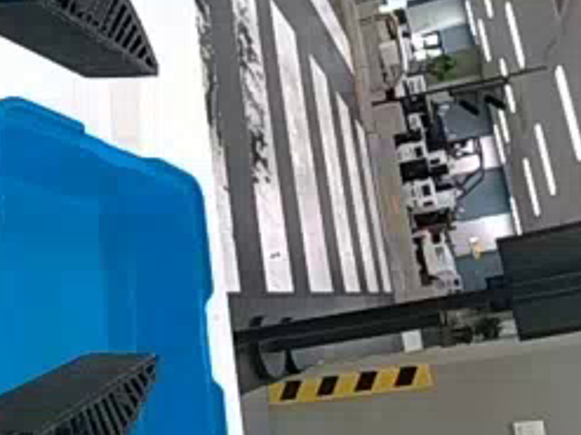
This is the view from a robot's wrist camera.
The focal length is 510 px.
Q: Please tell me the depth of point (302, 273) as seen from the camera. Answer in centimeters.
A: 338
Q: Between point (182, 193) and point (328, 306), what's closest to the camera?
A: point (182, 193)
Q: Check whether the distance from the camera to point (299, 62) is below 300 centimeters. True or false?
A: false
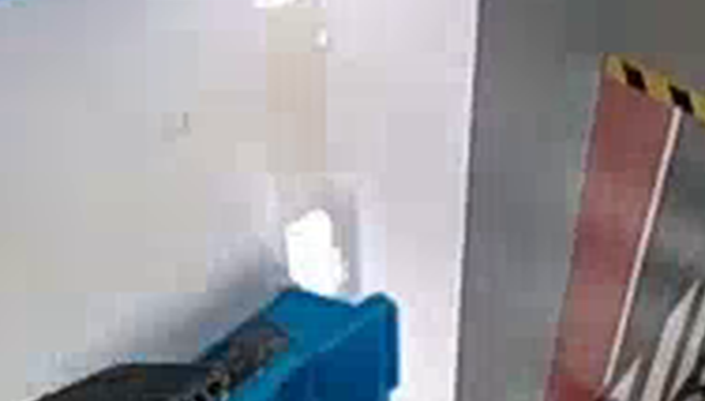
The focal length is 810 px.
Q: Please tell me the depth of point (249, 279) as seen from the camera. Answer in centimeters.
A: 58
Q: Between point (695, 294) and point (519, 35), what's closest to the camera?
A: point (519, 35)
Q: Check whether the distance from the camera to point (489, 118) is below 500 centimeters. True or false?
A: true
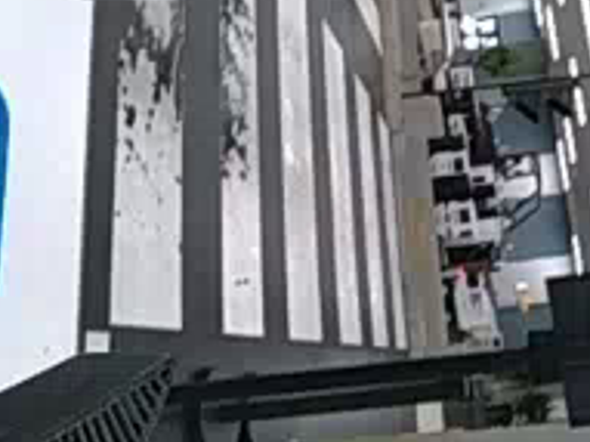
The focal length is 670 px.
Q: Please tell me the depth of point (548, 403) as seen from the camera. Answer in centimeters.
A: 1244
Q: Between point (88, 4) and point (362, 38), what's closest to the camera?
A: point (88, 4)
Q: Check whether the distance from the camera to point (183, 190) is below 100 centimeters. True or false?
A: false
